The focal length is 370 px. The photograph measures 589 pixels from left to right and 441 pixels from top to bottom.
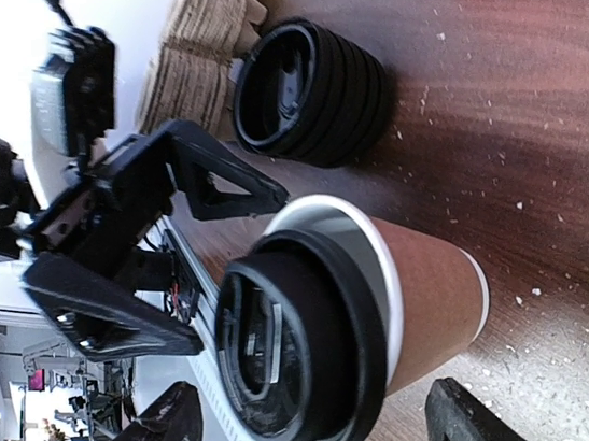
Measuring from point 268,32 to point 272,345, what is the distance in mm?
195

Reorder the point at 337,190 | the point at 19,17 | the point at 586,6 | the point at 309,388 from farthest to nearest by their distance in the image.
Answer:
the point at 19,17, the point at 337,190, the point at 586,6, the point at 309,388

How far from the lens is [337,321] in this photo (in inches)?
4.01

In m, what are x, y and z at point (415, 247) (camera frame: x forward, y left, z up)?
(0.126, -0.043, -0.010)

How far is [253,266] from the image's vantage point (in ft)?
0.38

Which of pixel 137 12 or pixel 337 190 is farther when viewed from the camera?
pixel 137 12

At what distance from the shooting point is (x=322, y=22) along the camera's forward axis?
30.1 cm

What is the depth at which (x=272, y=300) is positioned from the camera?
0.357ft

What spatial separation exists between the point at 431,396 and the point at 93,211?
0.589 ft

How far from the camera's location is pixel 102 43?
123mm

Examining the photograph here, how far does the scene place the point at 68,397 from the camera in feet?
9.99

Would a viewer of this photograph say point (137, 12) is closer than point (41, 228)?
No

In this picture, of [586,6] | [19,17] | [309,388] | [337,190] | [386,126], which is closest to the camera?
[309,388]

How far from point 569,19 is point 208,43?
33.7 centimetres

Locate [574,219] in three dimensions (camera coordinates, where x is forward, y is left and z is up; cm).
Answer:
(12.8, -12.3, -0.1)

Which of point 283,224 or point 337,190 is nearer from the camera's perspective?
point 283,224

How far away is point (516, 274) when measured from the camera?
0.15 meters

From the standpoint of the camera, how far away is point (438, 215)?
19.2 centimetres

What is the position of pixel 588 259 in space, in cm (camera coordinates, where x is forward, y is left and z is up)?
(12.2, -12.6, -1.8)

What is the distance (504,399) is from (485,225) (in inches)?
3.52

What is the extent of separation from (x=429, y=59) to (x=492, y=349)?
172mm

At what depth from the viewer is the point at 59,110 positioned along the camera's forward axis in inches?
4.74
